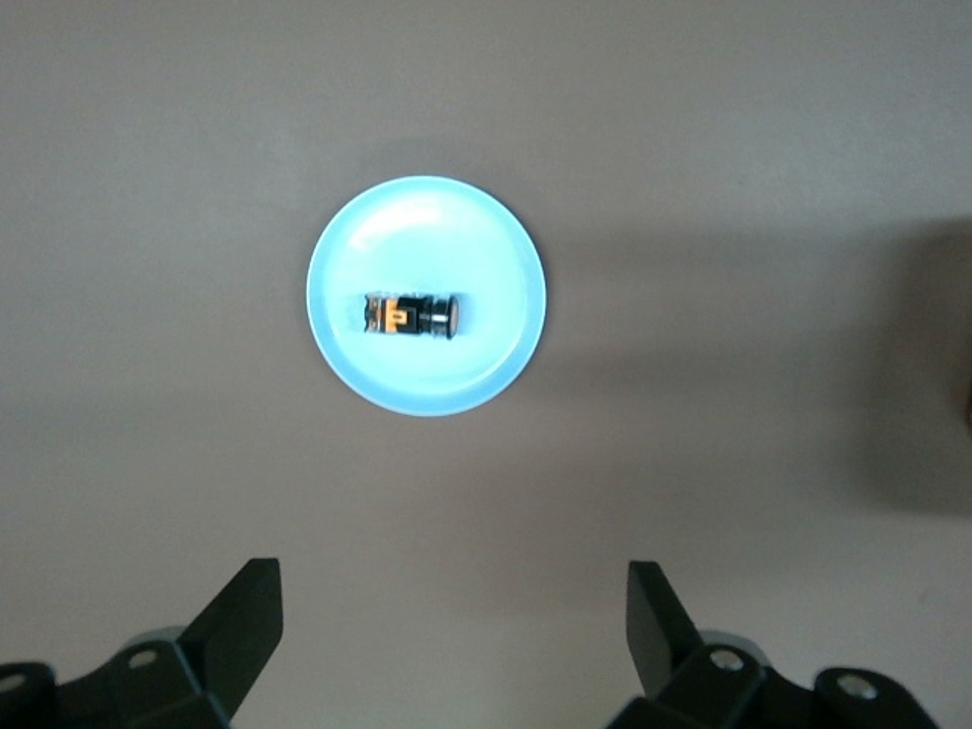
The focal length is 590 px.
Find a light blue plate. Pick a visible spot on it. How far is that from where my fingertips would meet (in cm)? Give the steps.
Where the fingertips would meet: at (454, 593), depth ≈ 16.4 cm
Light blue plate: at (433, 236), depth ≈ 45.6 cm
Forward = object depth − fingertip depth = 45.6 − 16.4 = 29.2 cm
Right of the fingertips ≈ -3.4 cm
Down from the fingertips ≈ -16.7 cm
Total distance = √(forward² + right² + down²) = √(29.2² + (-3.4)² + (-16.7)²) = 33.8 cm
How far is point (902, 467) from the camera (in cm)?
50.8
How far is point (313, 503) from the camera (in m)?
0.52
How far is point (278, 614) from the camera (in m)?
0.15
